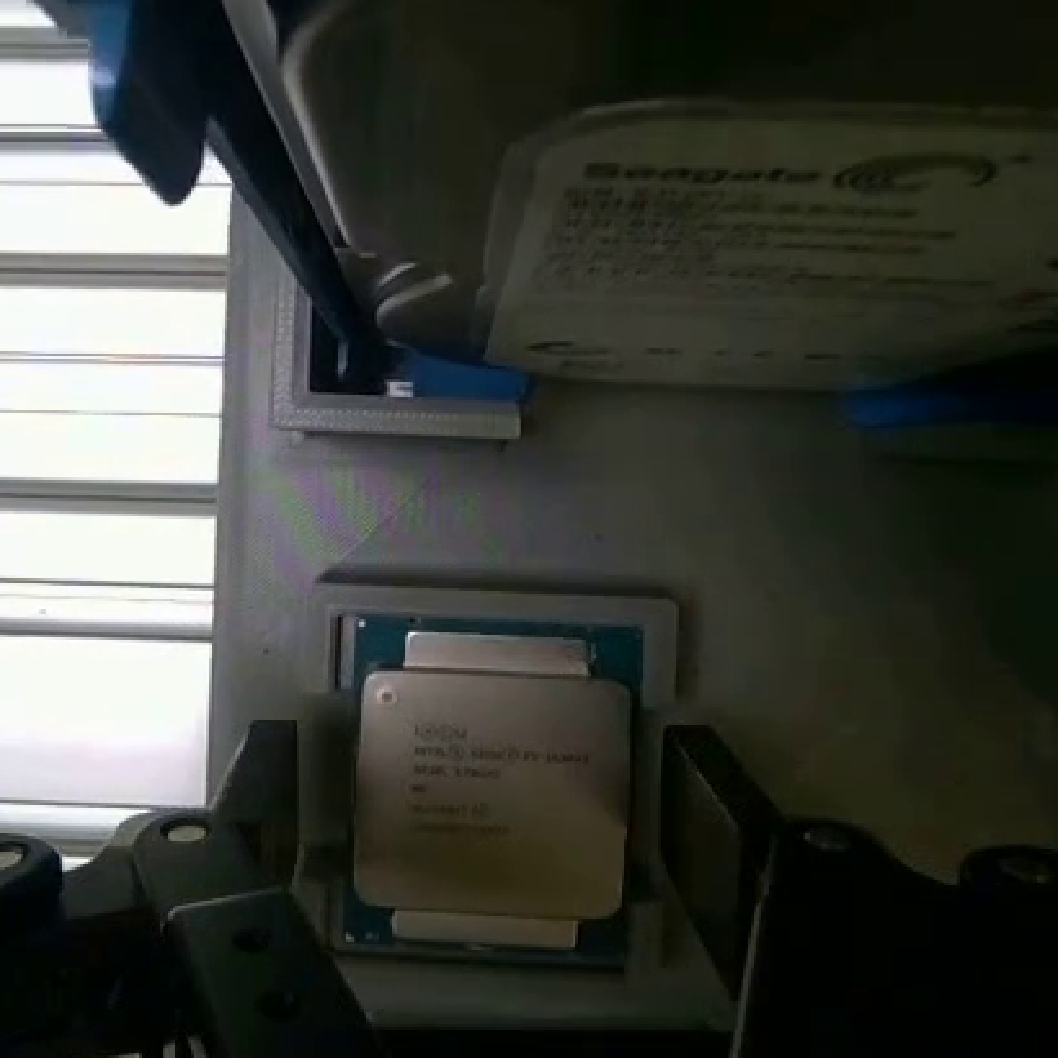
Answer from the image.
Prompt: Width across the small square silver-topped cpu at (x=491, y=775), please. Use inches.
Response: 1.6 inches

